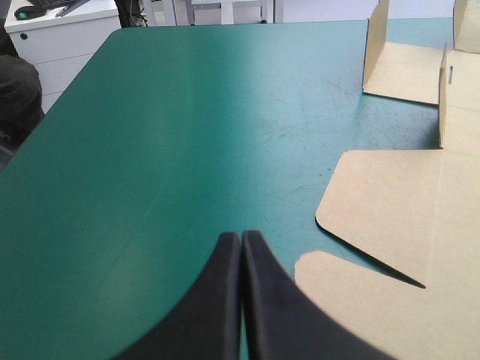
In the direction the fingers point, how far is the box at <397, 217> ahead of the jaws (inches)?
About 8.1 inches.
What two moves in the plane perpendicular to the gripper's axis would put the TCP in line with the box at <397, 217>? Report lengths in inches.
6.0 inches to the right, 4.0 inches down.
